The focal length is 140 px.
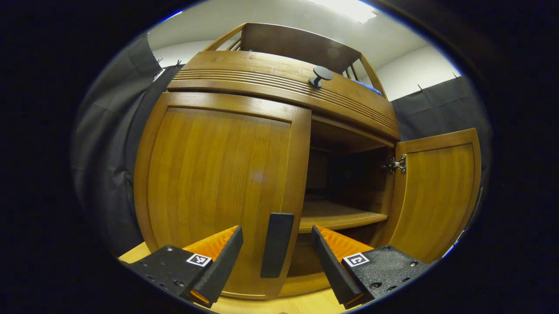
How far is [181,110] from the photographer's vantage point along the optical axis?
0.17 metres

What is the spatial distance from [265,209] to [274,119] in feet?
0.50

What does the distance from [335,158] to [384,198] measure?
314mm

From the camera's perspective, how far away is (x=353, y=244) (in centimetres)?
9.0

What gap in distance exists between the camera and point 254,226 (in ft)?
0.60

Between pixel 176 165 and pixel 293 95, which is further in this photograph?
pixel 293 95

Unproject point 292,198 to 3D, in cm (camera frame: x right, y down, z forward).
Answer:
(2.0, 6.6, 19.7)

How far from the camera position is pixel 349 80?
26.7 cm

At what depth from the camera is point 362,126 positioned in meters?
0.25

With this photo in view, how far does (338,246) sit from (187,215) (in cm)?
20.1

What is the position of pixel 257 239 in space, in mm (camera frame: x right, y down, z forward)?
(-33, 142, 182)

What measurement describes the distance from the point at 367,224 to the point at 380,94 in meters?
0.43

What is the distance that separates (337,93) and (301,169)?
199 millimetres

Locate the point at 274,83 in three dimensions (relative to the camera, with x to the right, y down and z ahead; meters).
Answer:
(-0.007, -0.153, 0.215)

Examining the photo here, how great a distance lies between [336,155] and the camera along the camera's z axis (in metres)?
0.56

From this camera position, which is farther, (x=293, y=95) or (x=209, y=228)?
(x=293, y=95)

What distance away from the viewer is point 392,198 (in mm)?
262

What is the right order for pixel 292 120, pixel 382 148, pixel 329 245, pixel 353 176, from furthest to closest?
1. pixel 353 176
2. pixel 382 148
3. pixel 292 120
4. pixel 329 245

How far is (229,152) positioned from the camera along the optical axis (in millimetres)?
184

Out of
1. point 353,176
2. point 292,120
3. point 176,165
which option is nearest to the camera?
point 176,165

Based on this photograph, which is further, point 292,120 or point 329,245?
point 292,120

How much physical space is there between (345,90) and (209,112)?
278 mm

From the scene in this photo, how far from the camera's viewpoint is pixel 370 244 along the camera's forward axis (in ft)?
0.90
